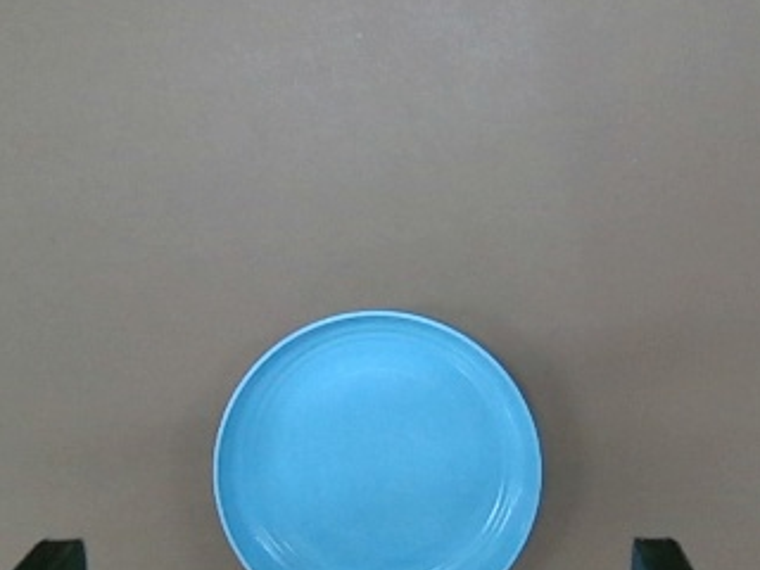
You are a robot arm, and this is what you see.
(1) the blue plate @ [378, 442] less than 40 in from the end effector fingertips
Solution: Yes.
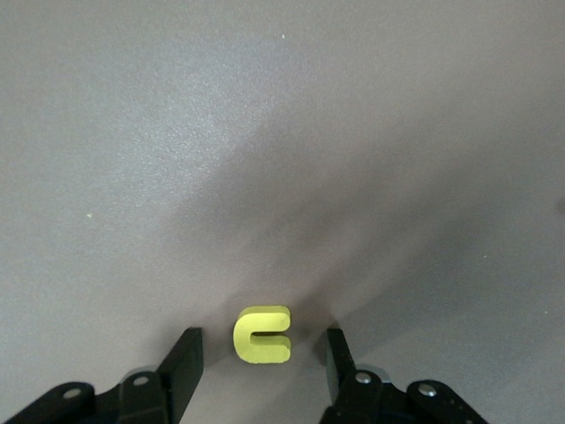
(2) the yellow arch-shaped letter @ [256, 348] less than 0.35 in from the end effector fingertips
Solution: No.
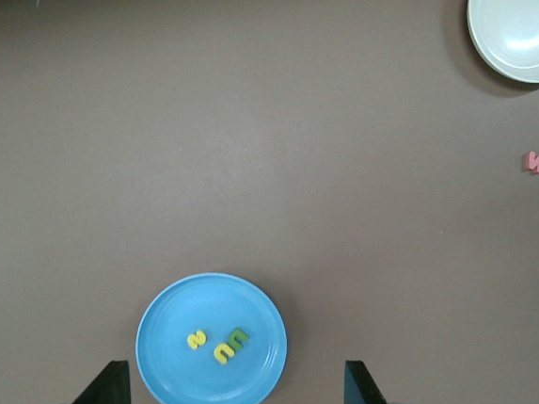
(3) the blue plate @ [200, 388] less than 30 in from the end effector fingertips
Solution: Yes.
